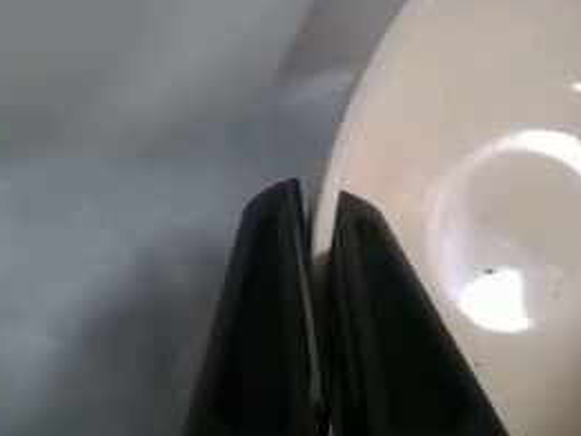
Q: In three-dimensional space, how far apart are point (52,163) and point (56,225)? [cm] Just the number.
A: 6.3
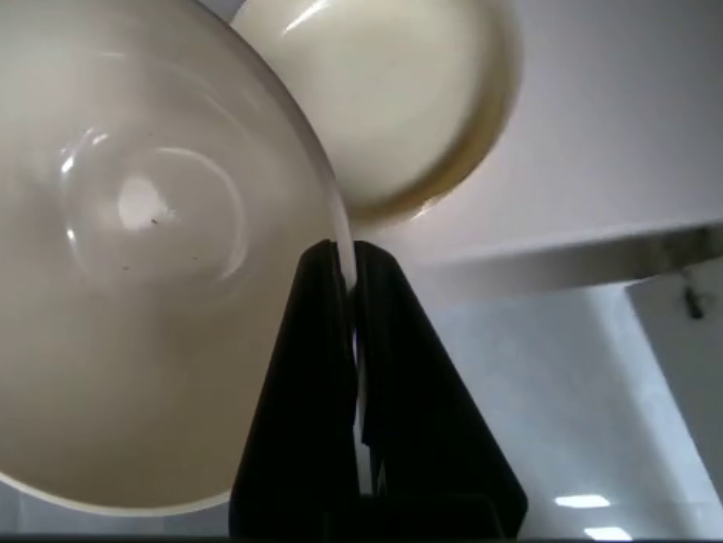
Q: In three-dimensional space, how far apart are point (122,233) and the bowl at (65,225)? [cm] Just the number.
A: 2.5
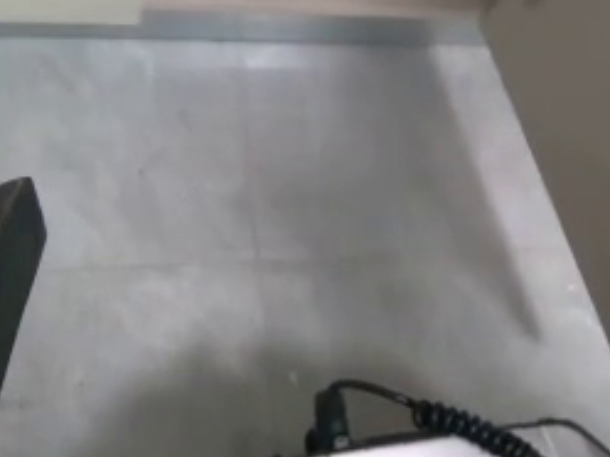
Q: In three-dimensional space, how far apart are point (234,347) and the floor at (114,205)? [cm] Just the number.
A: 19.7
